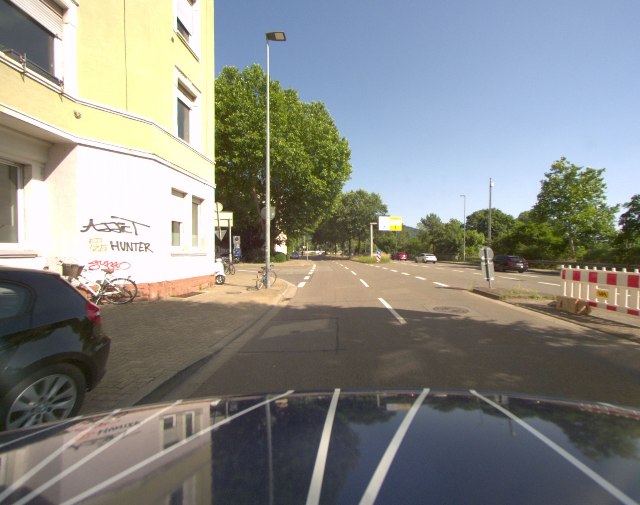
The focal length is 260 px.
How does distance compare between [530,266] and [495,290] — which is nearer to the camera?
[495,290]

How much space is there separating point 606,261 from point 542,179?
9094mm

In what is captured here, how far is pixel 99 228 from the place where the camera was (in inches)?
280

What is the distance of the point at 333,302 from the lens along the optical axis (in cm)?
876

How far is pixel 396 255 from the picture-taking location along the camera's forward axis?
4952cm

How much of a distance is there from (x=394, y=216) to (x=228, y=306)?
129ft

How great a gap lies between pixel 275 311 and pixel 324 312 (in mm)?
1584

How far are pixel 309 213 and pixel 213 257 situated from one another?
22.7 metres

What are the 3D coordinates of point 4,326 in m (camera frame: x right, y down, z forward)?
(-2.48, 0.59, 2.26)

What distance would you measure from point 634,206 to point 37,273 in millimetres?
31796

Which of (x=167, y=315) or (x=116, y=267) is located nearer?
(x=167, y=315)

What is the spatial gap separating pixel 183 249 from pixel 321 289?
562cm

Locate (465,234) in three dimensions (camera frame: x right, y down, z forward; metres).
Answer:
(22.14, -2.75, 38.40)

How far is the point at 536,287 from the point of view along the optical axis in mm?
11211

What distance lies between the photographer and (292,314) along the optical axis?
7.40m

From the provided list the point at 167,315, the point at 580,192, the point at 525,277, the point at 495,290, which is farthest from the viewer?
the point at 580,192

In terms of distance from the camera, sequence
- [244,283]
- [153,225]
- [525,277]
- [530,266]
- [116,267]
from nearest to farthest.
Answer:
1. [116,267]
2. [153,225]
3. [244,283]
4. [525,277]
5. [530,266]

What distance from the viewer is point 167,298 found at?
27.5ft

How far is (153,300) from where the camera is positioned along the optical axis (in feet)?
25.7

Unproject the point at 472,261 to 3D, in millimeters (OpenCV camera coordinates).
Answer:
(21127, 1300, 34870)

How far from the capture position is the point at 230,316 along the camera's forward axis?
7123 mm

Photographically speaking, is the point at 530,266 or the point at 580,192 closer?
the point at 530,266

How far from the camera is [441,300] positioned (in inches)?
324
